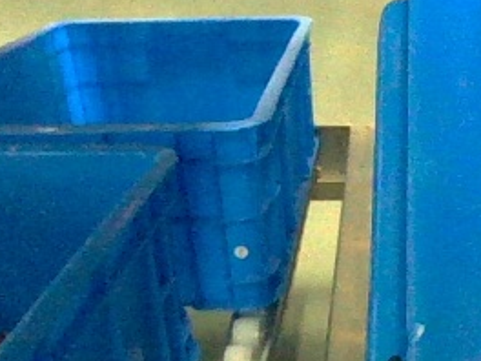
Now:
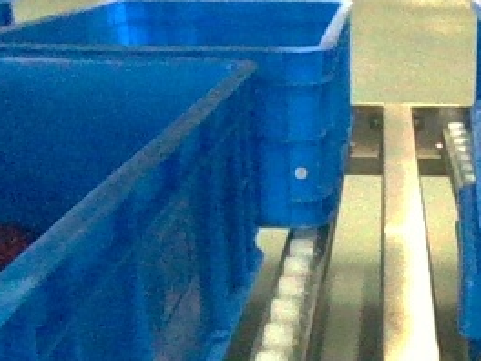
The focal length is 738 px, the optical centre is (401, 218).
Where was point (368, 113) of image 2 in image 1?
[336, 135]
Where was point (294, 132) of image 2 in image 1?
[230, 211]
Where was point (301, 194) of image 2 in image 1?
[243, 274]
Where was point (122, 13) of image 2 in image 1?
[64, 39]
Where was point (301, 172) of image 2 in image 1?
[241, 251]
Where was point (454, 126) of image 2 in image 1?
hidden
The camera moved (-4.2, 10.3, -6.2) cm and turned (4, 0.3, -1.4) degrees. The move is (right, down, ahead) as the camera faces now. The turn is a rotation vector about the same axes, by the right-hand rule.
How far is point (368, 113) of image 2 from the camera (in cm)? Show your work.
Match in image 1: (336, 135)
Lens distortion: small
Corrected for the turn = (336, 135) rotated by (-4, -0.3, 1.4) degrees = (334, 185)
Disparity in y = 185 − 113 = 72 px
Pixels from centre = 185 − 218 = -33 px
Depth = (focal length × move down − pixels from centre × move ahead) ÷ disparity = (738 × 10.3 − (-33) × (-6.2)) ÷ 72 = (7601.4 − 204.6) ÷ 72 = 7396.8 ÷ 72 = 102.7 cm
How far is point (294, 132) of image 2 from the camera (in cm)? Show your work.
Match in image 1: (230, 211)
Lens distortion: small
Corrected for the turn = (230, 211) rotated by (-4, -0.3, 1.4) degrees = (225, 258)
Disparity in y = 258 − 132 = 126 px
Pixels from centre = 258 − 218 = 40 px
Depth = (focal length × move down − pixels from centre × move ahead) ÷ disparity = (738 × 10.3 − 40 × (-6.2)) ÷ 126 = (7601.4 − (-248)) ÷ 126 = 7849.4 ÷ 126 = 62.3 cm
